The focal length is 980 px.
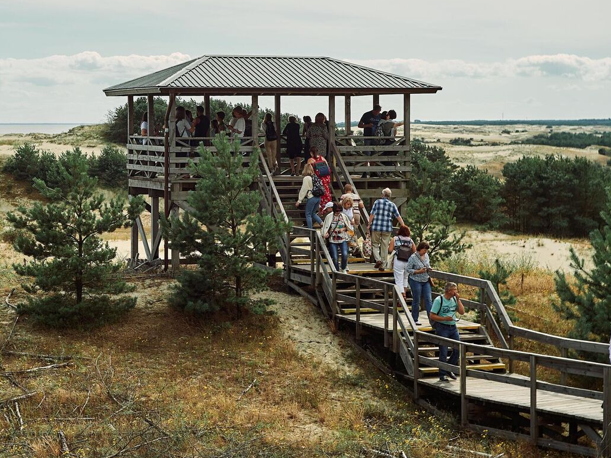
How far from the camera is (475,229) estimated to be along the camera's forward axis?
47.1 m

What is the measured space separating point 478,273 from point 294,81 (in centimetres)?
823

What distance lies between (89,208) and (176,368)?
3.98 m

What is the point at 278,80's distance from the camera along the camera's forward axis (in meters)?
24.4

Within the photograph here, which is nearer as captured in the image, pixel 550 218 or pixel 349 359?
pixel 349 359

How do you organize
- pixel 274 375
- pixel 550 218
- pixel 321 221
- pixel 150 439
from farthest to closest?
pixel 550 218 > pixel 321 221 > pixel 274 375 > pixel 150 439

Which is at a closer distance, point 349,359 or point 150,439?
point 150,439

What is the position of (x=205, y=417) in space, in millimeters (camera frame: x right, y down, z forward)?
(-1596, 3023, 15812)

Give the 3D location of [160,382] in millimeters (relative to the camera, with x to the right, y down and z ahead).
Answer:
(-2585, 2734, 17662)

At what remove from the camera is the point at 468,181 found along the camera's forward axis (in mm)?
49070

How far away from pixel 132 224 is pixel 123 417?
284 inches

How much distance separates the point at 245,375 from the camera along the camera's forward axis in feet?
60.1

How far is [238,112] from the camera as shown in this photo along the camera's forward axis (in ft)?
78.8

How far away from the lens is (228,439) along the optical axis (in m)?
14.8

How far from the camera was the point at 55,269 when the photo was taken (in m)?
19.9

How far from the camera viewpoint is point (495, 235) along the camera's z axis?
46451 millimetres

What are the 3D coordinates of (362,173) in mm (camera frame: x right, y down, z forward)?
(1490, -1466, 25524)

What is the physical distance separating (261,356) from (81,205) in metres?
4.81

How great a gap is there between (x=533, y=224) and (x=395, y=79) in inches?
1032

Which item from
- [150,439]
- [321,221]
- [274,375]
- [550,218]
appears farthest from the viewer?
[550,218]

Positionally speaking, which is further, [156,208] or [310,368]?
[156,208]

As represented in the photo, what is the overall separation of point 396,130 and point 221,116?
16.9 ft

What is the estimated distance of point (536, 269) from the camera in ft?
110
